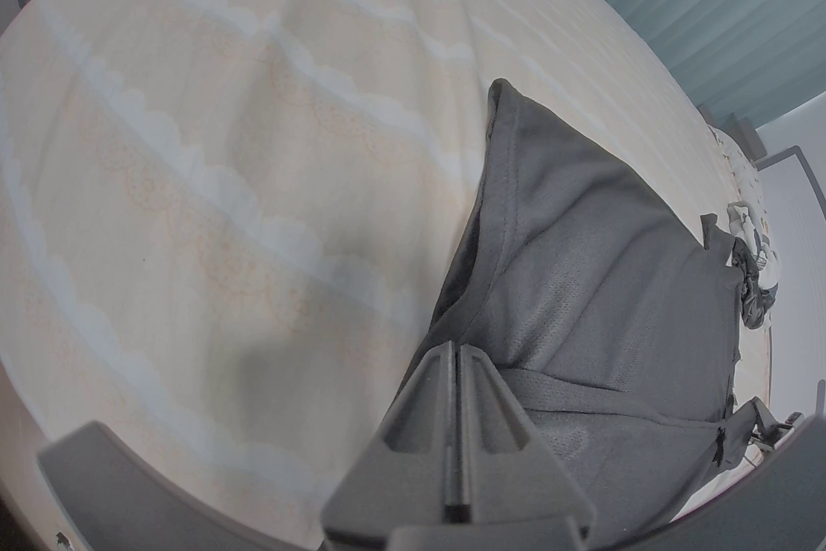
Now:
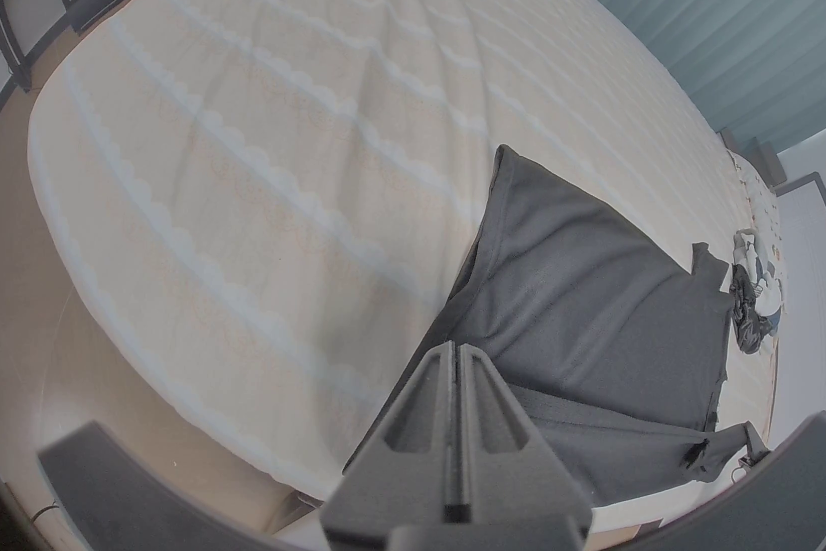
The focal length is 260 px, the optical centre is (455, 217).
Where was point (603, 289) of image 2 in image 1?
[639, 272]
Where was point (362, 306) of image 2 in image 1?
[279, 340]
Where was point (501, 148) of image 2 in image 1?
[497, 84]
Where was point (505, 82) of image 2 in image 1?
[490, 18]
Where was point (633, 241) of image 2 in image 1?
[657, 212]
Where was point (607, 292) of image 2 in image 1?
[643, 275]
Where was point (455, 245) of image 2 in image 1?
[439, 220]
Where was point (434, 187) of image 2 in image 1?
[401, 130]
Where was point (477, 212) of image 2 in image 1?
[472, 168]
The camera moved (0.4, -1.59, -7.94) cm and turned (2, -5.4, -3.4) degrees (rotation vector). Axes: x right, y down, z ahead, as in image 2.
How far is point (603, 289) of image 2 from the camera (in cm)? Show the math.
In image 1: (639, 272)
Lens distortion: too large to triangulate
Estimated depth ≈ 23.5 cm
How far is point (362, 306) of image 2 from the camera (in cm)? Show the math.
In image 1: (279, 340)
Lens distortion: too large to triangulate
Estimated depth ≈ 15.8 cm
